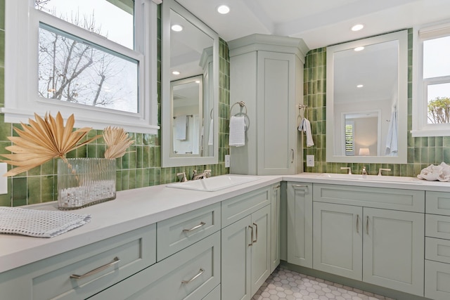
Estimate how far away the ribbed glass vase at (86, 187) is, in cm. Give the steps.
Edges: (57, 184), (116, 184)
Actual size: about 26.0 cm
Apparent size = 116 - 57 = 59 px
Focal length: about 230 px
Depth = focal length * actual size / apparent size = 230 * 26.0 / 59 = 101.4 cm
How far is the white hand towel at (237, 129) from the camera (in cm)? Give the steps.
Edges: (237, 116), (237, 146)
Actual size: about 32.6 cm
Apparent size = 146 - 116 = 30 px
Depth = focal length * actual size / apparent size = 230 * 32.6 / 30 = 249.9 cm
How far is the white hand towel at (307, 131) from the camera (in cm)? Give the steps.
Edges: (303, 117), (308, 146)
Actual size: about 33.4 cm
Apparent size = sqrt((308 - 303)^2 + (146 - 117)^2) = 29 px
Depth = focal length * actual size / apparent size = 230 * 33.4 / 29 = 264.9 cm
